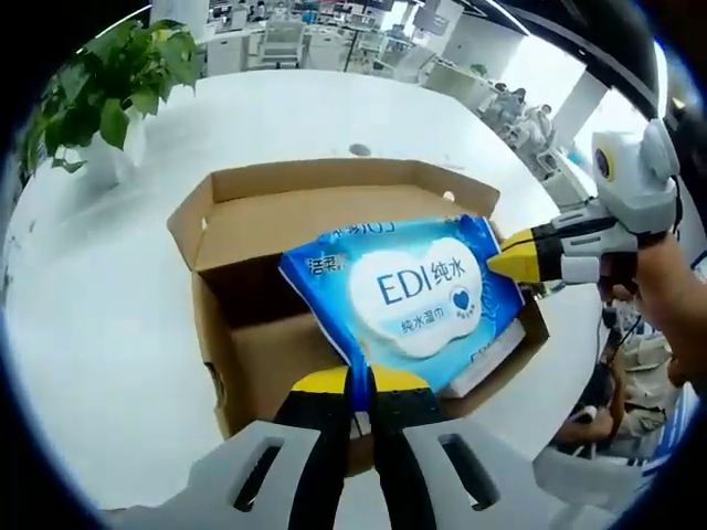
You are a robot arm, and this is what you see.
If you stretched a string from the spot at [170, 272] straight to the spot at [267, 113], how long would it be in centimetres? Return JSON.
=> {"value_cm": 39.0}
I'm trying to figure out if the spot at [420, 422] or the spot at [267, 113] is closer to the camera. Which? Return JSON.
=> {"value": "spot at [420, 422]"}
Range to the spot at [170, 272] in centimetres? Return JSON.
=> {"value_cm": 20.2}
